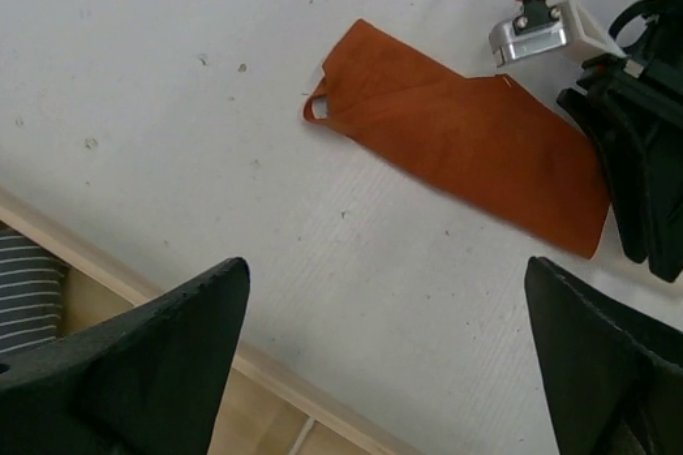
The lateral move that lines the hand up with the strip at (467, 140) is 2 inches right.
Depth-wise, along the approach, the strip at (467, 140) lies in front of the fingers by 7 inches.
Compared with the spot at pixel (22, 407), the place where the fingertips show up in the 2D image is higher.
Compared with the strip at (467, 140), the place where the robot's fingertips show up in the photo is lower.
